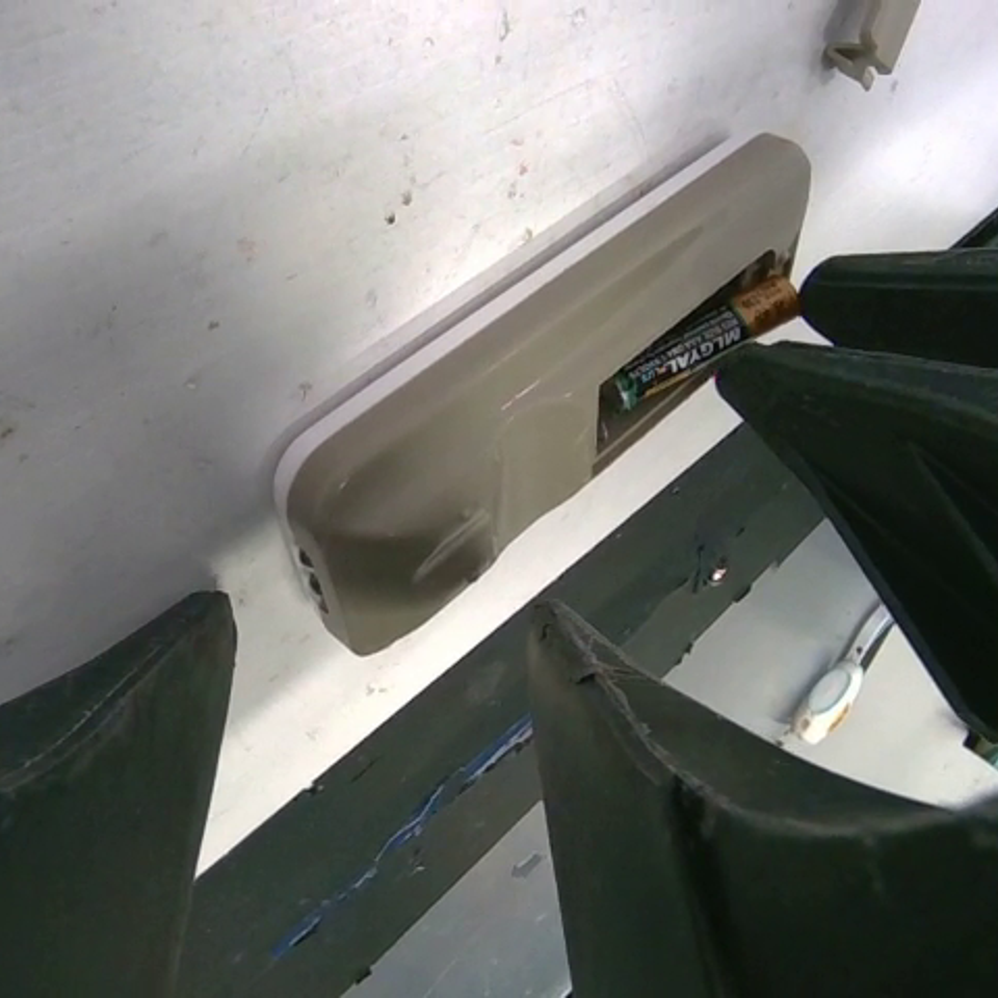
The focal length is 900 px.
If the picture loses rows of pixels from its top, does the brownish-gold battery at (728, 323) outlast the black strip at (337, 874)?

no

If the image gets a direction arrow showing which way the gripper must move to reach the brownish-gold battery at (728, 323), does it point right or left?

right

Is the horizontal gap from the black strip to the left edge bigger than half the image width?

no

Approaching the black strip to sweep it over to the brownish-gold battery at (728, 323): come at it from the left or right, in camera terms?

left

